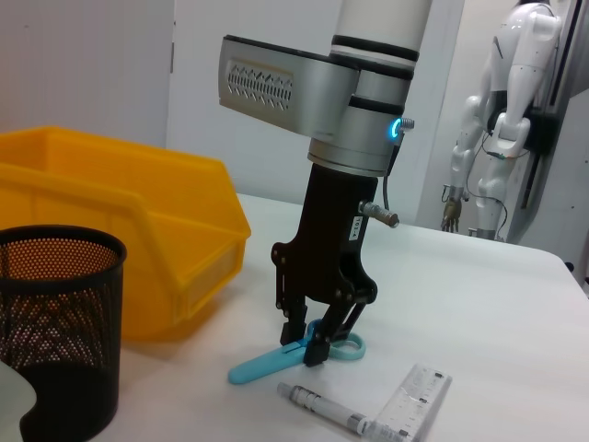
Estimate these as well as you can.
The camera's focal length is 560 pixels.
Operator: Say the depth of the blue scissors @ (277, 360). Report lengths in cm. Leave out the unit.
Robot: 41.4
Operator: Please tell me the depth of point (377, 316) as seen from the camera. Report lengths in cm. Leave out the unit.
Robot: 52.2
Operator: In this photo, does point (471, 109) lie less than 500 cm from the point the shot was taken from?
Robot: Yes.
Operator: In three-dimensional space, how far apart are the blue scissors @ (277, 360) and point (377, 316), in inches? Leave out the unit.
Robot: 5.6
